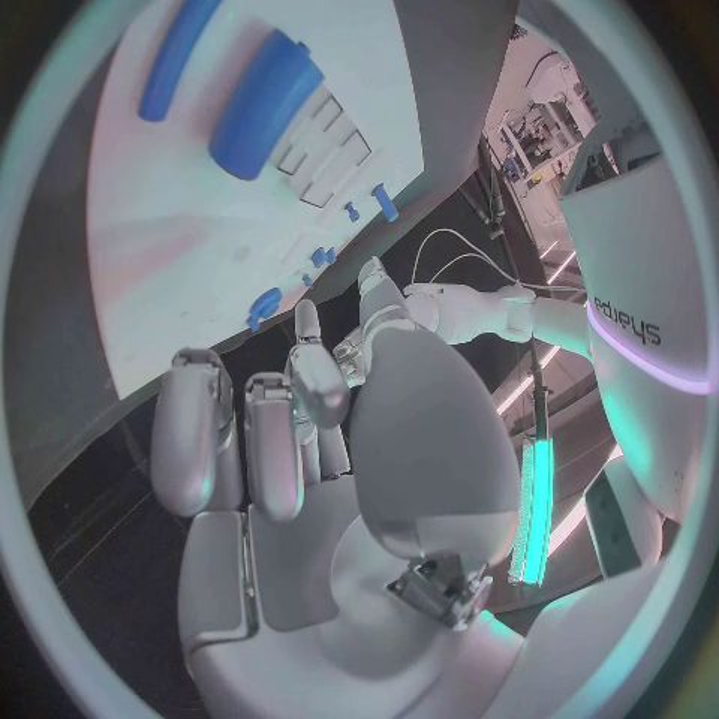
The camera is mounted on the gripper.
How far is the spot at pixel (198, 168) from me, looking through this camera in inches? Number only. 3.0
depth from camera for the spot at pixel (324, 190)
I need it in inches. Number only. 6.2
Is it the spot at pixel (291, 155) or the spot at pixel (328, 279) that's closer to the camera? spot at pixel (291, 155)
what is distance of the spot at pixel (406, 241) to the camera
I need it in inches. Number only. 27.8
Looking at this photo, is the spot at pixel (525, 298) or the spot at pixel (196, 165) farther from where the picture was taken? spot at pixel (525, 298)
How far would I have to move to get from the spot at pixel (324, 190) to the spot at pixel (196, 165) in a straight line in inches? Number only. 4.3
